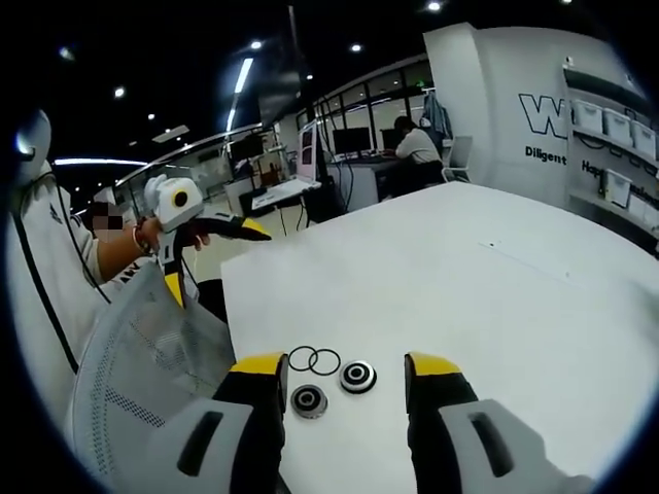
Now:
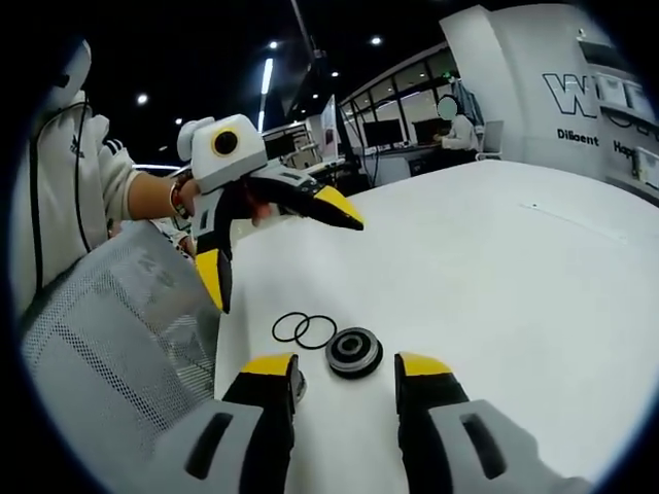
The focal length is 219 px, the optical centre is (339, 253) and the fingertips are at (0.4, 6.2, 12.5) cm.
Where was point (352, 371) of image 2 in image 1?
[360, 389]
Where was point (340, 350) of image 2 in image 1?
[350, 376]
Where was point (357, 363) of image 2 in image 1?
[363, 384]
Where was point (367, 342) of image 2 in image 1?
[366, 370]
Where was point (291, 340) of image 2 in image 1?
[307, 369]
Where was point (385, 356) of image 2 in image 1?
[380, 377]
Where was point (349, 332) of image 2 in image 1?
[354, 364]
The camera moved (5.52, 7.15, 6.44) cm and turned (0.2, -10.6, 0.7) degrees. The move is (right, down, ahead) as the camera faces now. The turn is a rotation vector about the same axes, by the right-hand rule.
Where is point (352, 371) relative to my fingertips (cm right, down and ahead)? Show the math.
Same point in image 1: (360, 389)
Lens distortion: too large to triangulate
Estimated depth ~ 14.0 cm
Right of the camera ~ 1.0 cm
Down from the camera ~ 8.4 cm
From the fingertips = (right, down, depth) - fingertips = (1.0, 8.4, 14.0) - (0.4, 6.2, 12.5) = (0.6, 2.2, 1.5) cm
Would the fingertips close on that exact spot? no
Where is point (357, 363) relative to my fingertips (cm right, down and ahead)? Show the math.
Same point in image 1: (363, 384)
Lens distortion: too large to triangulate
Estimated depth ~ 14.1 cm
Right of the camera ~ 1.3 cm
Down from the camera ~ 7.9 cm
From the fingertips = (right, down, depth) - fingertips = (1.3, 7.9, 14.1) - (0.4, 6.2, 12.5) = (0.9, 1.7, 1.6) cm
Would the fingertips close on that exact spot? no
